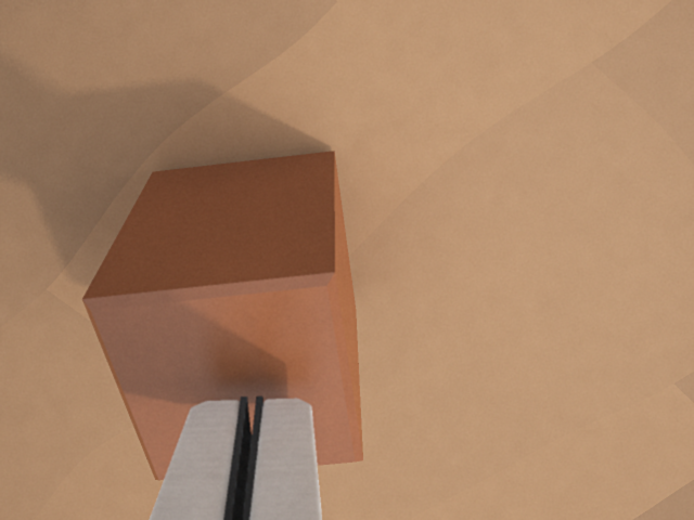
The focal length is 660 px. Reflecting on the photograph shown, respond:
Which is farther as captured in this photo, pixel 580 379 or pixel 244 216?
pixel 580 379

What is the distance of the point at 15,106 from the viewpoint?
0.367 ft

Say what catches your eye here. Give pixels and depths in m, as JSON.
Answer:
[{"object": "block", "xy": [233, 300], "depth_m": 0.084}]

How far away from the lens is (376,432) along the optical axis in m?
0.15

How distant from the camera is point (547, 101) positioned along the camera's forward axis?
11.3 cm

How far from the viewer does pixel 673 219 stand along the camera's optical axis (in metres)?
0.13

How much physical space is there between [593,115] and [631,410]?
0.244 feet

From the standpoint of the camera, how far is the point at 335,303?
3.34 inches

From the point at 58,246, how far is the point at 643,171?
0.11m

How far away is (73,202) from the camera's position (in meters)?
0.12

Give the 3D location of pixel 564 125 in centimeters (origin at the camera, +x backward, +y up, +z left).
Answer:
(-11.5, 2.4, -3.8)

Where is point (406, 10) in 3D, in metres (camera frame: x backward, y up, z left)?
(-0.105, 0.040, -0.009)

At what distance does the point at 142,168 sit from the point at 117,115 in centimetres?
1.0

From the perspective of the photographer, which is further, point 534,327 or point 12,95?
point 534,327

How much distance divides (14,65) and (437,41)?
6.9 cm

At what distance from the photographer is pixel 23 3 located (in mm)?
103

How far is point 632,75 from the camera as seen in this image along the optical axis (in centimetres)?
11.1

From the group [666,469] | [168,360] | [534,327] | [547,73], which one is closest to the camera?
[168,360]
